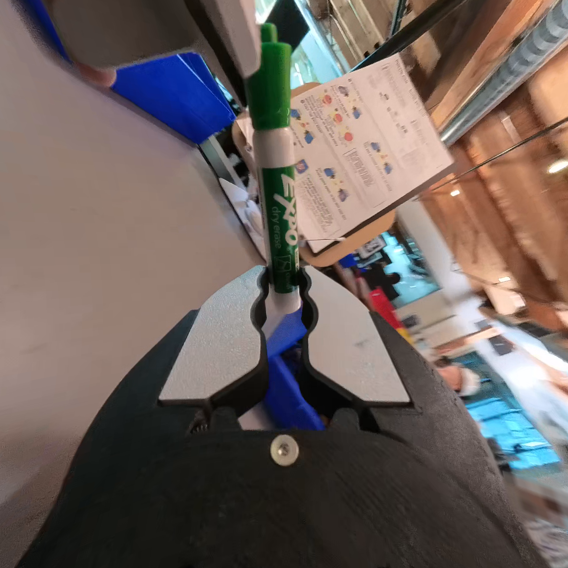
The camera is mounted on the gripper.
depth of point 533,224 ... 139.3 inches
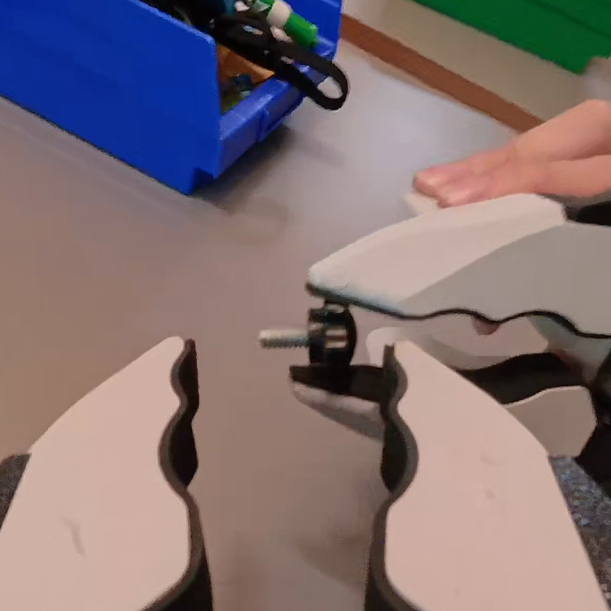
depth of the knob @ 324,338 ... 5.2 inches
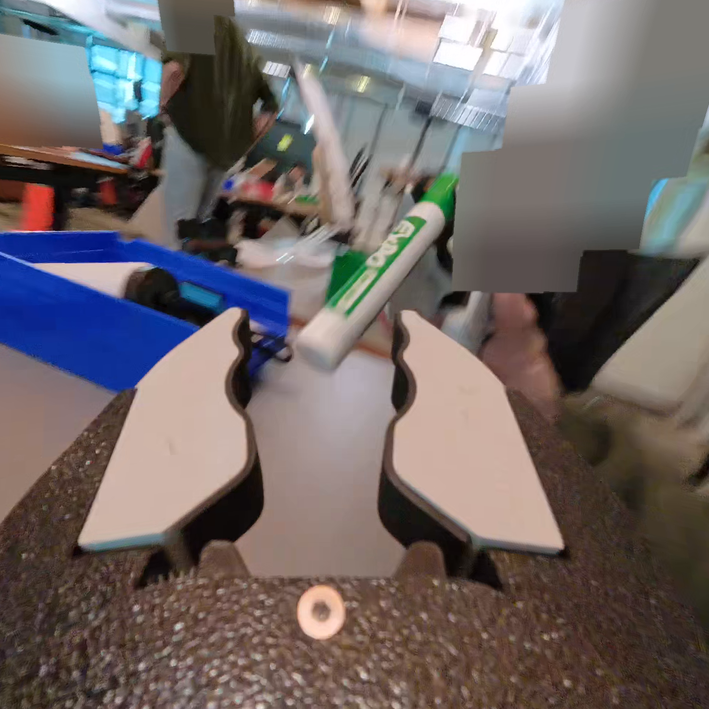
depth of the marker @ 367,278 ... 5.8 inches
